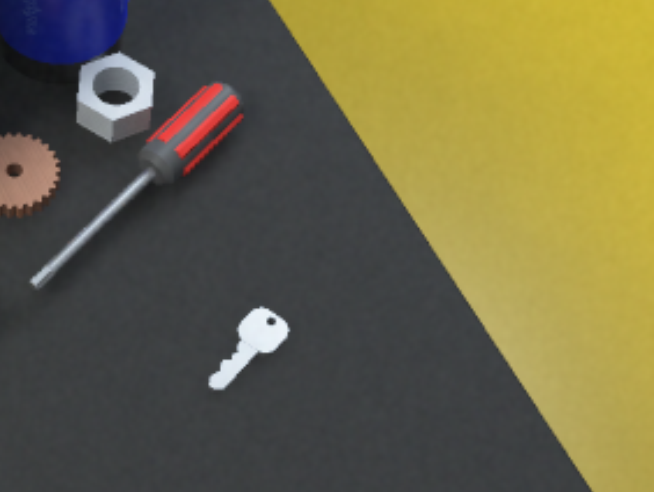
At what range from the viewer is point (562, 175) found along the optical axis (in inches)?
62.81

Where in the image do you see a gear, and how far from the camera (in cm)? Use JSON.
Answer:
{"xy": [15, 189], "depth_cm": 75.8}

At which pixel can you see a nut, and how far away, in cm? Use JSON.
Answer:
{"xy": [114, 80], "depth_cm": 79.5}

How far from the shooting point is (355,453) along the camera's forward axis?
0.725 meters

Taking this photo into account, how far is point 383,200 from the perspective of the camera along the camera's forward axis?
789 millimetres

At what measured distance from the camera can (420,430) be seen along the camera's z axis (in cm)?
73.4

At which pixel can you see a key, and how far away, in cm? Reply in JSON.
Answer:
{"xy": [251, 346], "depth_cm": 73.9}
